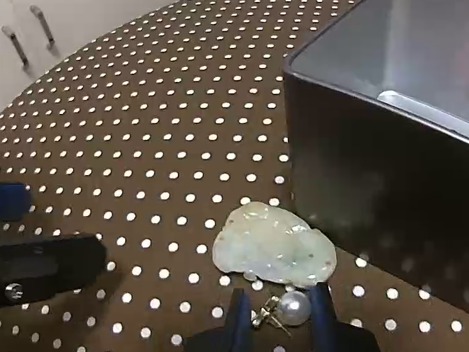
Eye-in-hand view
Suppose the picture is drawn on a screen starting at its bottom row. Which shows up first, the pale jade pendant or the pearl earring? Answer in JSON.
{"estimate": "the pearl earring"}

A scanner reads this picture one horizontal line at a time, beginning with the bottom line. Which of the pale jade pendant or the pearl earring does it reach first? Answer in JSON.
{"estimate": "the pearl earring"}

